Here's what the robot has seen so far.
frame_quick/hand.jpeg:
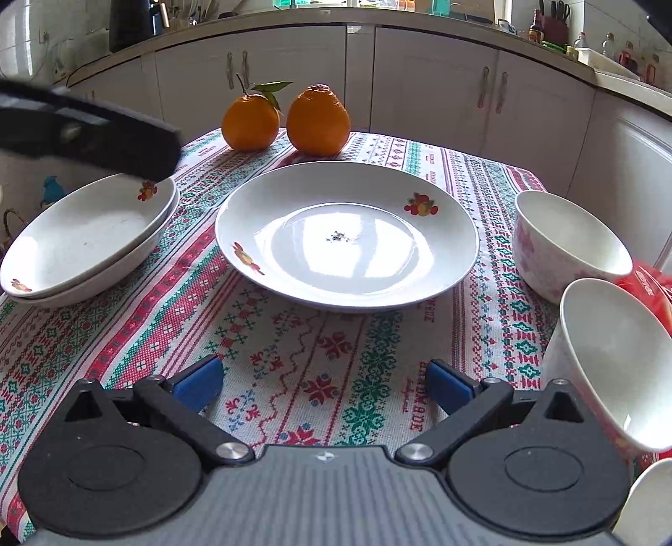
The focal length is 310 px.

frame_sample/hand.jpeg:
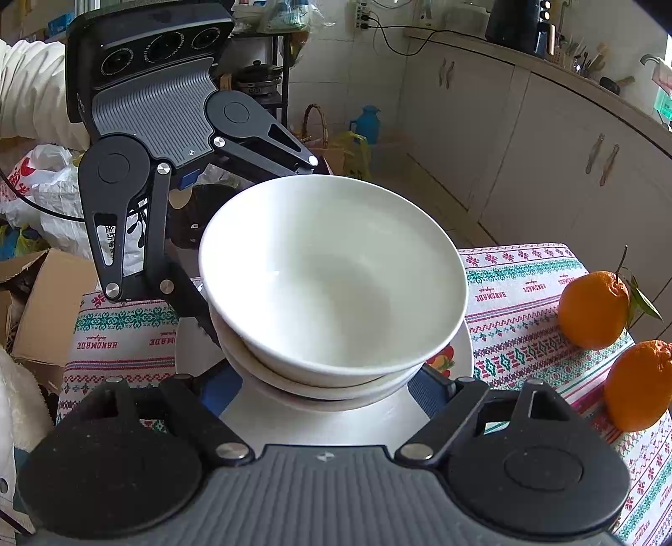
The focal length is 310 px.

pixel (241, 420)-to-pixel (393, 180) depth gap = 141.6 cm.
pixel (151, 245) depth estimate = 13.5 cm.
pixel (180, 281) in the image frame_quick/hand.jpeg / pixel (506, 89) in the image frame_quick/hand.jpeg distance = 103.5 cm.
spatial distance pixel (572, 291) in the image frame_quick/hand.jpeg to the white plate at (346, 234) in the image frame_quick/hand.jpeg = 16.8 cm.
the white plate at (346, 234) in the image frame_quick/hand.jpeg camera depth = 24.4 cm.
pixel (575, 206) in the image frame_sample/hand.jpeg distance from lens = 71.8 cm.
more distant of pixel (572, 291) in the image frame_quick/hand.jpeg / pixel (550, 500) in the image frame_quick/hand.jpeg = Pixel (572, 291) in the image frame_quick/hand.jpeg.
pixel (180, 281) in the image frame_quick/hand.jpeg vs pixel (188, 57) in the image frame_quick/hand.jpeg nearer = Pixel (180, 281) in the image frame_quick/hand.jpeg.
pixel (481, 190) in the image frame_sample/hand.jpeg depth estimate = 113.6 cm.
